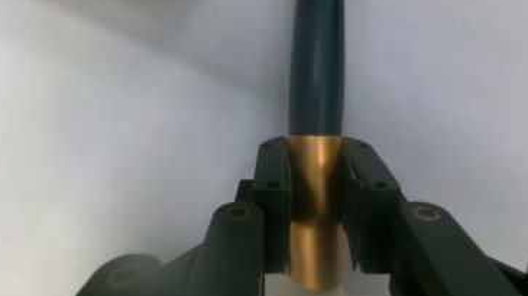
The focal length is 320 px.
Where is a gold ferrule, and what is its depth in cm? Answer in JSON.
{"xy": [316, 246], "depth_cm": 8.2}
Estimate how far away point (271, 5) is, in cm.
10.4
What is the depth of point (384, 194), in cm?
6.6
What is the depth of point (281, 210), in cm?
6.8
